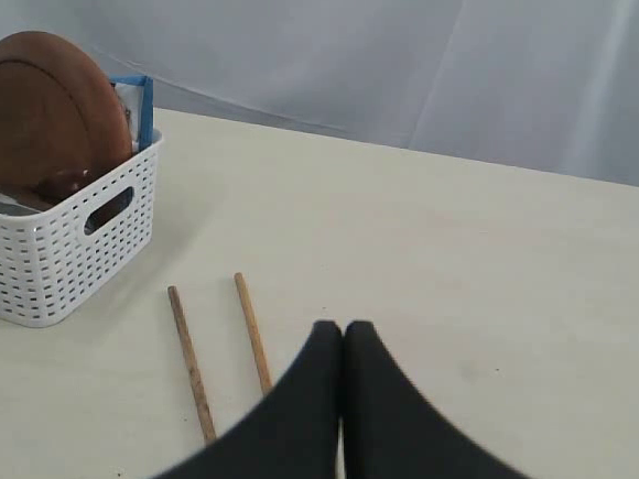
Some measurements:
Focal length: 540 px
Q1. How far is the surface at <130, 68> from me, looking through this camera?
A1. 104.7 centimetres

Q2. Please identify which of the surface at <234, 167> and the surface at <190, 317> is nearest the camera.
A2. The surface at <190, 317>

Q3. Tell me how far into the scene the surface at <412, 98> sits, measured from the camera.
A3. 100.2 centimetres

Q4. whats closer to the camera the surface at <174, 407> or the surface at <343, 89>
A4. The surface at <174, 407>

